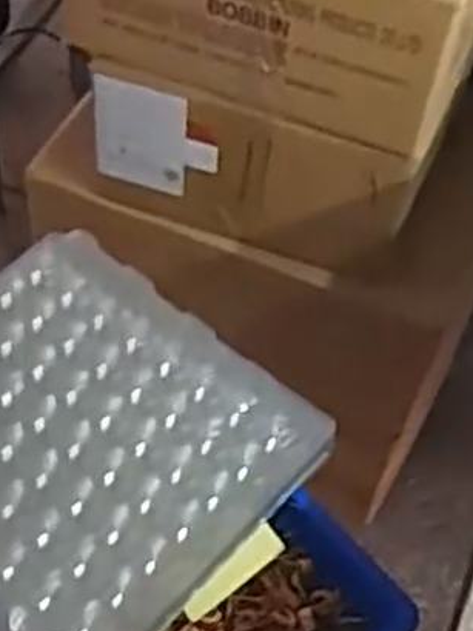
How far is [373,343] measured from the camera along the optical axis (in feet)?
3.663

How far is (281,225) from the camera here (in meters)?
1.088

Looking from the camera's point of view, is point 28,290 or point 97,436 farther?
point 28,290

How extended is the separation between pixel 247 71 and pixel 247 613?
0.496 metres

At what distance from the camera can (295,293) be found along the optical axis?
1127 millimetres

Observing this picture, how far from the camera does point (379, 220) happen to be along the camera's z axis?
1.046 meters

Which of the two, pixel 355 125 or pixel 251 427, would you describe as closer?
pixel 251 427

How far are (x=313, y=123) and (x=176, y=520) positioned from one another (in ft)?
1.452

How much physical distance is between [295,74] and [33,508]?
18.74 inches

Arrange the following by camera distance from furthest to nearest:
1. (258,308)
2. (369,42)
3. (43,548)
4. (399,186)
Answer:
(258,308)
(399,186)
(369,42)
(43,548)

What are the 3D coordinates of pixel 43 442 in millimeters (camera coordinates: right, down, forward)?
(-138, 90, 734)

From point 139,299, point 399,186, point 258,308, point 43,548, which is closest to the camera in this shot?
point 43,548

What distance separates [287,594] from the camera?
76.5 cm

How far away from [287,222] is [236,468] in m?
0.401

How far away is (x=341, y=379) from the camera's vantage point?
1.136 m

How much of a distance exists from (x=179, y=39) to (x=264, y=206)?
185 millimetres

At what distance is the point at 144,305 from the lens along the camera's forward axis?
32.66 inches

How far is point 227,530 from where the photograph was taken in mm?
709

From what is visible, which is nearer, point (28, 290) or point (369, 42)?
point (28, 290)

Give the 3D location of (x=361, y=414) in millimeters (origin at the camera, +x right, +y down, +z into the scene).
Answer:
(135, 108, 1140)

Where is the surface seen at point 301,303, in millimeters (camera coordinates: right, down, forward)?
(68, -10, 1130)

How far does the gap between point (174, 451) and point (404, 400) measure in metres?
0.438

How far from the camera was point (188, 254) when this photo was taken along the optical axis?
45.35 inches
